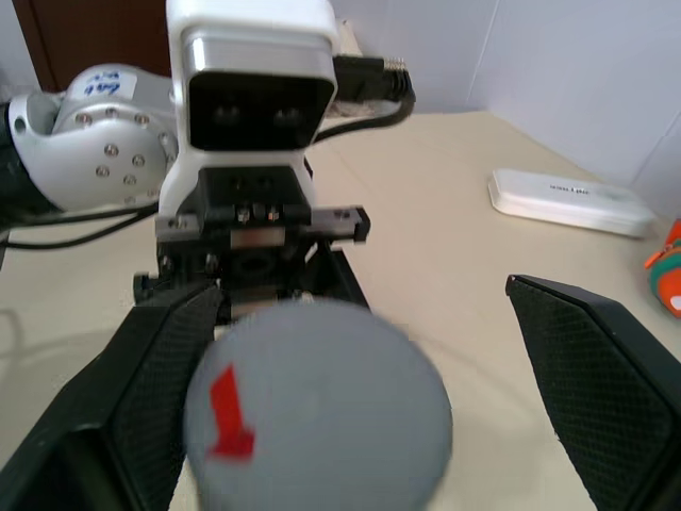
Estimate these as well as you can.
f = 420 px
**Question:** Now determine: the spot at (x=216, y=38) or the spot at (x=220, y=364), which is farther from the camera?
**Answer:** The farther one is the spot at (x=216, y=38).

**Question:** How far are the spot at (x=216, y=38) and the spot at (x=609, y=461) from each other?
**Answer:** Just about 11.6 centimeters.

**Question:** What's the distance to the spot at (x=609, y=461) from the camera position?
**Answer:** About 6.6 centimeters from the camera.

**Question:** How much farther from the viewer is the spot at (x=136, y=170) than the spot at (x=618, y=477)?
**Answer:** By about 12.8 centimeters.

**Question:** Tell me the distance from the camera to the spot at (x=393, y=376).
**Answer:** 7.6 centimeters.

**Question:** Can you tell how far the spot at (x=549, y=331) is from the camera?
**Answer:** Somewhere near 8.5 centimeters.

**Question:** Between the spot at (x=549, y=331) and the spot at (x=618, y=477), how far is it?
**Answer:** That's roughly 2.8 centimeters.

